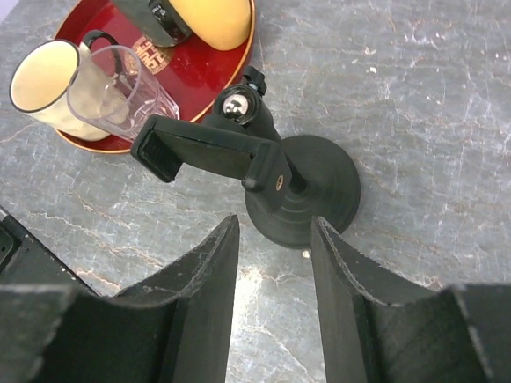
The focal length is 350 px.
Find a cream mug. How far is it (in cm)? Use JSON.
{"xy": [44, 74], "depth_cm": 38.0}
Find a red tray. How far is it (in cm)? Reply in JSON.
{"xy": [192, 70], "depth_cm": 42.2}
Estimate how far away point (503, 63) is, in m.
0.329
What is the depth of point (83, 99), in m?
0.353
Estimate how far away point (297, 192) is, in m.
0.323
